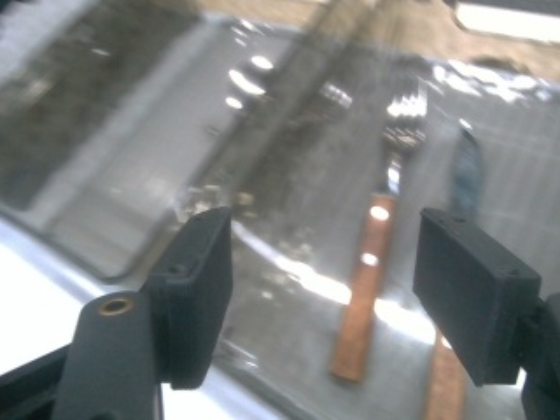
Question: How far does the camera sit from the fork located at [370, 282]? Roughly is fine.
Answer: 21 cm.

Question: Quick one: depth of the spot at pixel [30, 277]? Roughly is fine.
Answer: 27 cm.

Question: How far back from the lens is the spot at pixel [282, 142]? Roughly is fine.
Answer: 21 cm.

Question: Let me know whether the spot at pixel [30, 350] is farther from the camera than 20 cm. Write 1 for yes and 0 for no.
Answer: 1

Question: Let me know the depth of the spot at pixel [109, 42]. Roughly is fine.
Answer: 40 cm.

